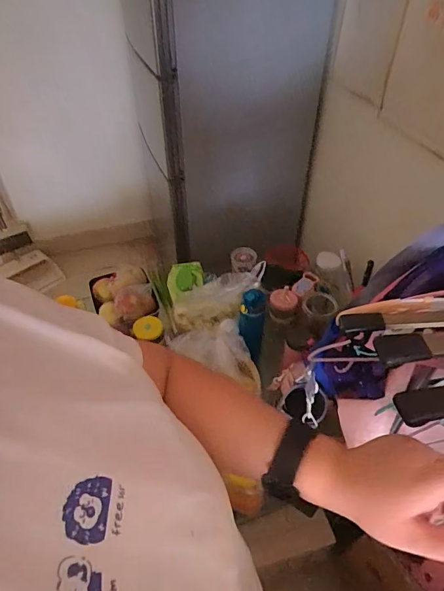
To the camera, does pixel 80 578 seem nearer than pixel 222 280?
Yes

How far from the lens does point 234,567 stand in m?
0.272

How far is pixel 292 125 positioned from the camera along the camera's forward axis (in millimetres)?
1582

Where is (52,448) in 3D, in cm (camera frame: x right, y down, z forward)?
(-9.2, 8.3, 21.7)

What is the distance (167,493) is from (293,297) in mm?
1052

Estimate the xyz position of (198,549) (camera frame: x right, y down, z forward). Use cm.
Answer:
(-1.5, 16.3, 25.8)

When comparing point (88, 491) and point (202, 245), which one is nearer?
point (88, 491)

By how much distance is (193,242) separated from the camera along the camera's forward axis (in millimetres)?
2326

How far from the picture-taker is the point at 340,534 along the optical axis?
3.366ft

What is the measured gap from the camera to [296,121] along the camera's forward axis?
156.9 centimetres

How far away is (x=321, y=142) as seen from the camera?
5.216 ft

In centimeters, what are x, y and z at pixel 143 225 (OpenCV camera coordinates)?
(-47.2, -42.1, 240.7)

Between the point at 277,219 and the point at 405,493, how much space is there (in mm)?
1818

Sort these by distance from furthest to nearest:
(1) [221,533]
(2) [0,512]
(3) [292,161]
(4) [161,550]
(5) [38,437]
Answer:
(3) [292,161] > (1) [221,533] > (4) [161,550] > (5) [38,437] > (2) [0,512]

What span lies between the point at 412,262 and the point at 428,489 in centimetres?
30.5

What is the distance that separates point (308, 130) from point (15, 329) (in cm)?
159.0

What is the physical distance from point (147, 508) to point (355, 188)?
148.2 cm

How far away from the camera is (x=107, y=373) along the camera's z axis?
276 mm

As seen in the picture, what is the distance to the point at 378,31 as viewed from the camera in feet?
3.707

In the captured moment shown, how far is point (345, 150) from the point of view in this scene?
1479 millimetres

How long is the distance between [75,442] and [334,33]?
1.546 meters

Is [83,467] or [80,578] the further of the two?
[83,467]

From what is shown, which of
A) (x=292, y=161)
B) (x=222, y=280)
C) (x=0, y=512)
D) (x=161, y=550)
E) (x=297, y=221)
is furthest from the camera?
(x=297, y=221)
